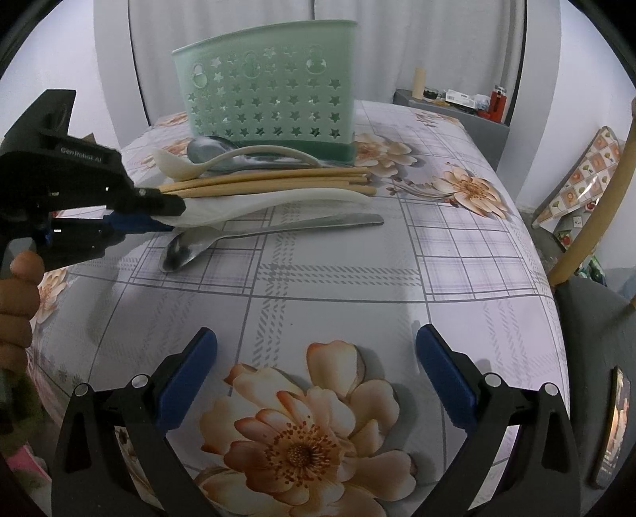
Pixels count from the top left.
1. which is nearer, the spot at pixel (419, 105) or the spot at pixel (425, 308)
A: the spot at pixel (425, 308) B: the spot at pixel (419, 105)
A: the spot at pixel (425, 308)
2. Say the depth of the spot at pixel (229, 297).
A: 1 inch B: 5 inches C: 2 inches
B: 5 inches
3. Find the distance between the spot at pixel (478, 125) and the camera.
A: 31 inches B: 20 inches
A: 31 inches
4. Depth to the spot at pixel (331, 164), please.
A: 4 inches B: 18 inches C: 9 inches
C: 9 inches
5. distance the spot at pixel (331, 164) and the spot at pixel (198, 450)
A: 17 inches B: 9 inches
B: 9 inches
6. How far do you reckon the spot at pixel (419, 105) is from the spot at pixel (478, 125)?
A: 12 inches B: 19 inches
A: 12 inches
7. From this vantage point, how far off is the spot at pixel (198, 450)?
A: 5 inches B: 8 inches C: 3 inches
C: 3 inches
